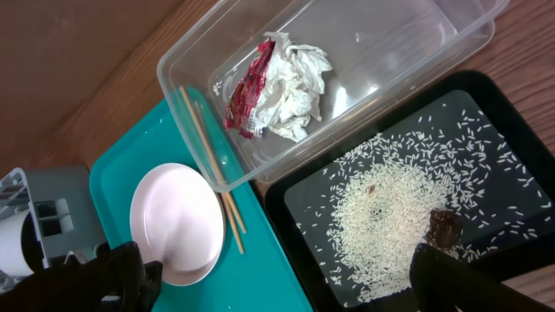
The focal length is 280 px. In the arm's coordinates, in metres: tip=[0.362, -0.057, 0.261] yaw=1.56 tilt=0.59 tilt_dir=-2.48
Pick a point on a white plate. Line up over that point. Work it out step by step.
White plate: at (178, 219)
Spot straight below the gripper: (360, 188)
Error right in the picture ≈ -0.280 m
Error up in the picture ≈ -0.062 m
Picture right, in the arm's axes = (cos(yaw), sin(yaw)) = (cos(1.56), sin(1.56)) = (0.011, 1.000)
Picture up, in the arm's axes = (-sin(yaw), cos(yaw)) = (-1.000, 0.011)
Move = error right × picture right + error up × picture up = -0.280 × (0.011, 1.000) + (-0.062) × (-1.000, 0.011) = (0.059, -0.281) m
Goal = tip + move = (0.362, -0.057) + (0.059, -0.281) = (0.421, -0.338) m
Length of the move = √(0.059² + (-0.281)²) = 0.287 m
Lined up already (within 0.02 m)? 0.287 ≥ 0.02, so no
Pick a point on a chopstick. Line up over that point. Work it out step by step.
Chopstick: at (231, 212)
Spot straight below the gripper: (360, 188)
Error right in the picture ≈ -0.181 m
Error up in the picture ≈ -0.043 m
Picture right, in the arm's axes = (cos(yaw), sin(yaw)) = (cos(1.56), sin(1.56)) = (0.011, 1.000)
Picture up, in the arm's axes = (-sin(yaw), cos(yaw)) = (-1.000, 0.011)
Move = error right × picture right + error up × picture up = -0.181 × (0.011, 1.000) + (-0.043) × (-1.000, 0.011) = (0.041, -0.181) m
Goal = tip + move = (0.362, -0.057) + (0.041, -0.181) = (0.403, -0.238) m
Length of the move = √(0.041² + (-0.181)²) = 0.186 m
Lined up already (within 0.02 m)? 0.186 ≥ 0.02, so no
